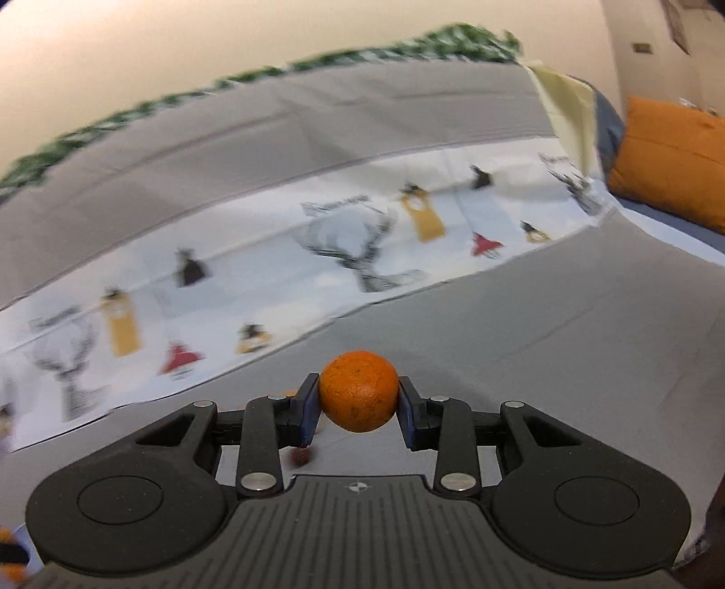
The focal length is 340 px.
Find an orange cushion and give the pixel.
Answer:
(671, 159)

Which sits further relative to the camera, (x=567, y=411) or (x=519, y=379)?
(x=519, y=379)

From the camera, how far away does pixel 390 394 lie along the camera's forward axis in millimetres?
127

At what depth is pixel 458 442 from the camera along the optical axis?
7.3 cm

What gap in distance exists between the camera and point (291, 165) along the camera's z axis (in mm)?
578

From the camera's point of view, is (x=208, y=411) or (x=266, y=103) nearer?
(x=208, y=411)

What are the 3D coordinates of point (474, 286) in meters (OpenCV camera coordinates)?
(0.191, -0.032, 0.549)

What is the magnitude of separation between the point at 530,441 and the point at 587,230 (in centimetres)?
79.0

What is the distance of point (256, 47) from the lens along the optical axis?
60.0cm

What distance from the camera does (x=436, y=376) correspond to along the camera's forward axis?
385mm

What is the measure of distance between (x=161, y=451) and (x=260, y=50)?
33.65 inches

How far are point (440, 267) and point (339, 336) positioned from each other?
0.249 m

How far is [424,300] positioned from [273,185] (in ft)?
1.099

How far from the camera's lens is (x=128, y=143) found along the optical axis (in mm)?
481

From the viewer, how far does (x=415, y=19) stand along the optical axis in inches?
26.42

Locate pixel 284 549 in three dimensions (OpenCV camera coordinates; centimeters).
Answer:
(-1.1, 3.7, 4.0)

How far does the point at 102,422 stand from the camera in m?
0.404

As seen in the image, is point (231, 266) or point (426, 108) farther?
point (426, 108)
